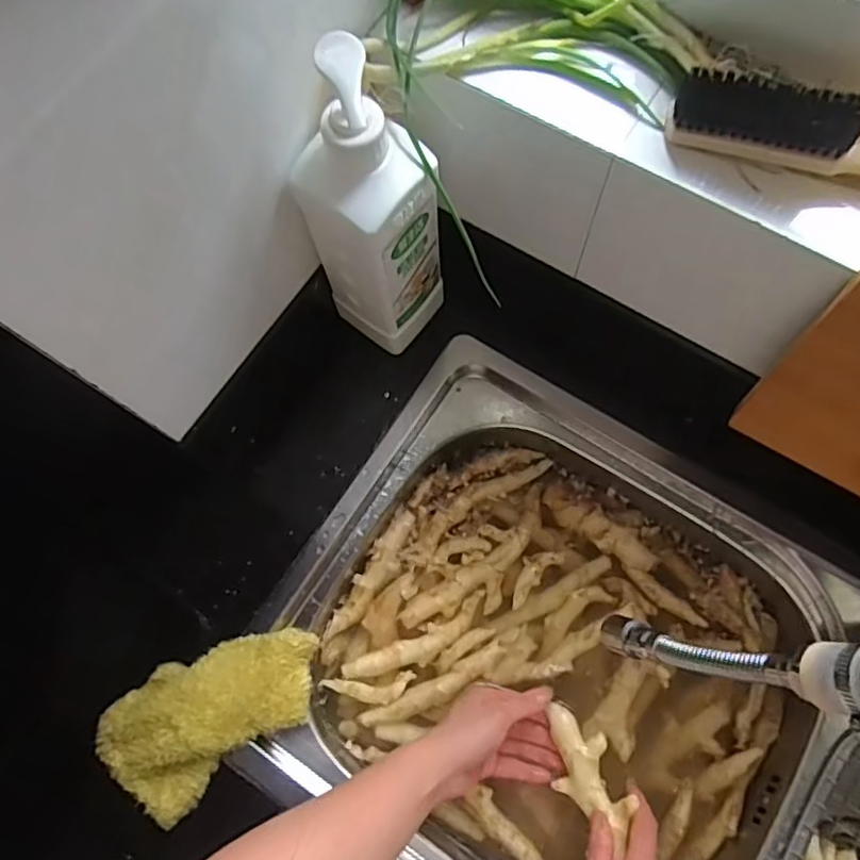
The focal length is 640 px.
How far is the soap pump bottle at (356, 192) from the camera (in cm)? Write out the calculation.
Endpoints: (313, 50), (420, 333)
True size: about 22.3 cm
Size in the image = sqrt((420 - 313)^2 + (333 - 50)^2) = 303 px
Depth = focal length * true size / size in the image = 640 * 22.3 / 303 = 47.1 cm
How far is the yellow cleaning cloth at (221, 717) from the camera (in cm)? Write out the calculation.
Endpoints: (120, 787), (314, 633)
True size: about 19.5 cm
Size in the image = sqrt((314 - 120)^2 + (787 - 633)^2) = 248 px
Depth = focal length * true size / size in the image = 640 * 19.5 / 248 = 50.3 cm
